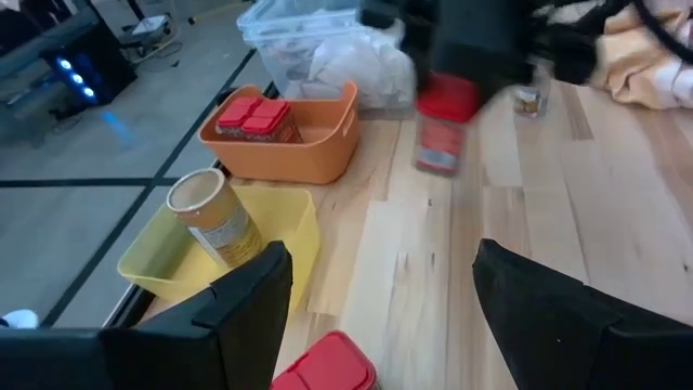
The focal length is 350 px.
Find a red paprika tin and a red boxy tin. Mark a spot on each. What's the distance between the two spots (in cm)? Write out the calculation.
Red paprika tin: at (448, 101), depth: about 31.4 cm
Red boxy tin: at (332, 367), depth: about 23.2 cm
Difference in the image plane: about 22.4 cm
Depth difference = 31.4 - 23.2 = 8.2 cm
Straight-line distance = sqrt(difference in the image plane^2 + depth difference^2) = sqrt(22.4^2 + 8.2^2) = 23.9 cm
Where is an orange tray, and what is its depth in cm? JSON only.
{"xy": [311, 161], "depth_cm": 43.9}
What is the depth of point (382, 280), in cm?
36.2
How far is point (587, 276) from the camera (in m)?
0.320
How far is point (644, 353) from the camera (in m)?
0.050
